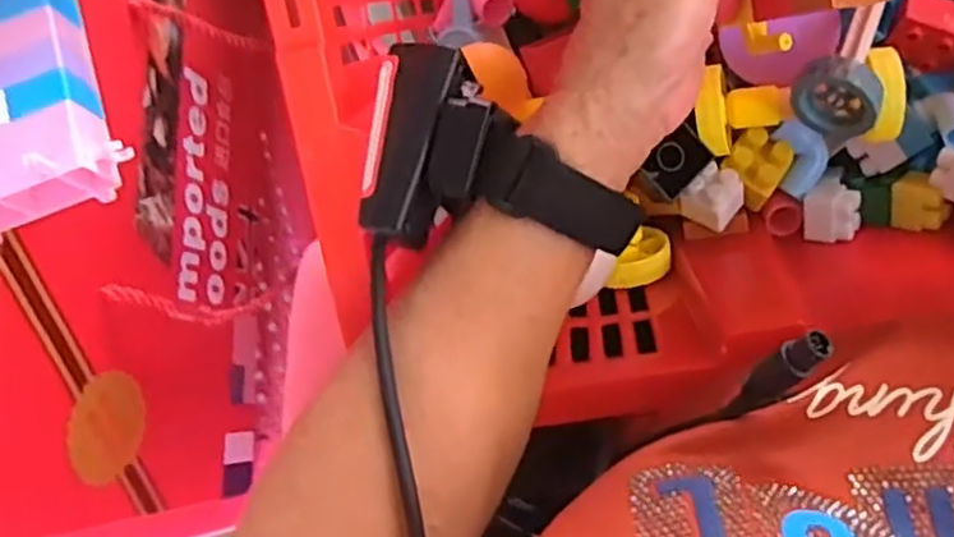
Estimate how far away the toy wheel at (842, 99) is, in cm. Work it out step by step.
Edges: (790, 98), (883, 98)
True span ≈ 4.1 cm
Span in pixels = 883 - 790 = 93 px
Focal length ≈ 800 px
Depth = focal length * true span / span in pixels = 800 * 4.1 / 93 = 35.3 cm
